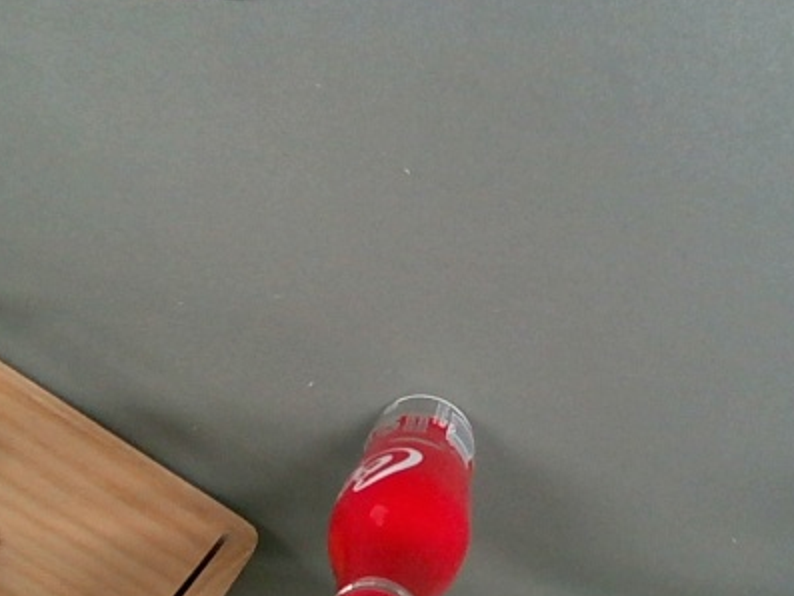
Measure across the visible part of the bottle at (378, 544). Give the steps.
Actual size ≈ 4.9 cm
Endpoints: (328, 541), (465, 551)
Size in pixels = √((465 − 328)² + (551 − 541)²) = 137 px
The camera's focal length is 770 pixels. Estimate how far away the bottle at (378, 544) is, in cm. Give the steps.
Distance = focal length × actual size ÷ size in pixels = 770 × 4.9 ÷ 137 = 27.5 cm
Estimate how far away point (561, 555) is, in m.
0.401
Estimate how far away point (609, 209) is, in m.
0.354
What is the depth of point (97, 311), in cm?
37.9
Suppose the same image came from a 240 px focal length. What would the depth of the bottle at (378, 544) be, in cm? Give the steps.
Distance = focal length × actual size ÷ size in pixels = 240 × 4.9 ÷ 137 = 8.6 cm
